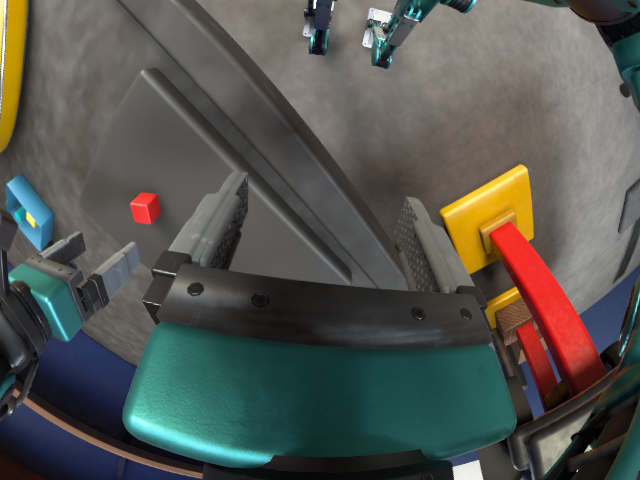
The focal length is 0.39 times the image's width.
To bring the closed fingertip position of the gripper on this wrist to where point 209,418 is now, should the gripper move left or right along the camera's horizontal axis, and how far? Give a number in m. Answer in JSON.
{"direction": "left", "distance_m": 0.024}

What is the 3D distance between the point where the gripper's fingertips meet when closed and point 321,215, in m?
0.21

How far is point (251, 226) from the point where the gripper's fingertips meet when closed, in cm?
23.6

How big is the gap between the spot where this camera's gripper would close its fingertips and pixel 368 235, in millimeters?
244

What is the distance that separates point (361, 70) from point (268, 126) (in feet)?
3.36

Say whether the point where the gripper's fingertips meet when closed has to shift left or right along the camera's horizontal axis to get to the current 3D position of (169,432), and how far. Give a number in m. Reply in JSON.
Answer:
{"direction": "left", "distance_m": 0.032}

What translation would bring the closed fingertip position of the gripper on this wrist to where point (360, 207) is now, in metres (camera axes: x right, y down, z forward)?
(0.058, -0.027, 0.228)

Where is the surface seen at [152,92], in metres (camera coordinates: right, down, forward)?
(-0.212, -0.187, 0.231)

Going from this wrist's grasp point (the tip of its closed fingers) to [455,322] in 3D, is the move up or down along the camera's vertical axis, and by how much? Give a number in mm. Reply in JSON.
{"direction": "down", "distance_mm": 47}

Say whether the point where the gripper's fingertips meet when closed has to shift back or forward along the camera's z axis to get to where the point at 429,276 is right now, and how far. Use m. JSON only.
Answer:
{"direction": "back", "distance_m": 0.045}

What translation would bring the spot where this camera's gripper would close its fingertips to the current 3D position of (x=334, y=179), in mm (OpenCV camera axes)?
(16, -58, 178)

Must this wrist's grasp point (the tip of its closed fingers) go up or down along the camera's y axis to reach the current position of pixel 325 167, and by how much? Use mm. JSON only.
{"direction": "up", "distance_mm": 72}

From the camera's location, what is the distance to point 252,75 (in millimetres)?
249

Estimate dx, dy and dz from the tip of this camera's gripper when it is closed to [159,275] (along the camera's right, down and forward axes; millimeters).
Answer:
(-57, 35, -80)

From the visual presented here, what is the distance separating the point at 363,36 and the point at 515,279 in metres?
1.53

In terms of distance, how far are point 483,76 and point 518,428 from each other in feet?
4.98

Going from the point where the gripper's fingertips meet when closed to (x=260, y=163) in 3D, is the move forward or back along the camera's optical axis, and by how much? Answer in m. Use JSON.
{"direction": "forward", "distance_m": 0.191}

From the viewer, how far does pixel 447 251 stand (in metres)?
0.11

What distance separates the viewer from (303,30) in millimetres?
867

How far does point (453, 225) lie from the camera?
4.786 feet
